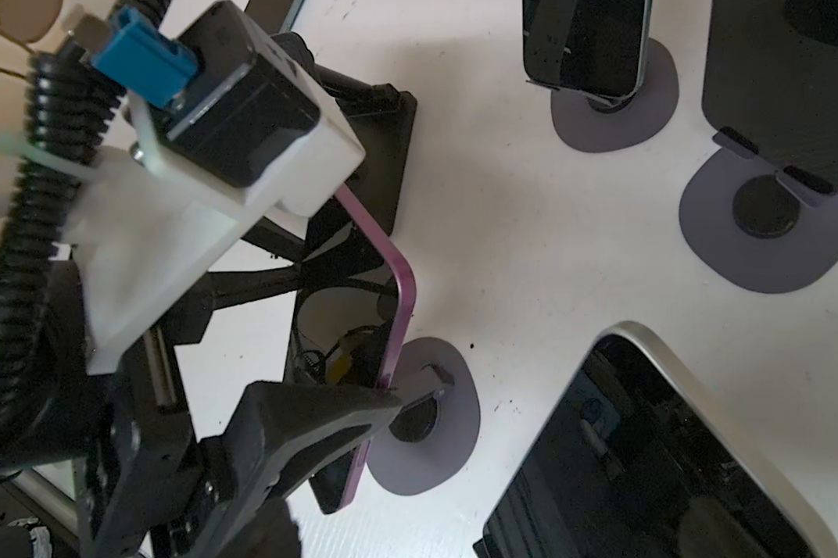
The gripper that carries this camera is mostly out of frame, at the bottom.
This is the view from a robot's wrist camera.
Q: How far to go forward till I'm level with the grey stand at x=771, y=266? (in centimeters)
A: 17.5
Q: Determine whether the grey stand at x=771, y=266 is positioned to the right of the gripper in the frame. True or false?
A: true
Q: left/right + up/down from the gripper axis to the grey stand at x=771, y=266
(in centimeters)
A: 14.7 to the right and 5.0 down
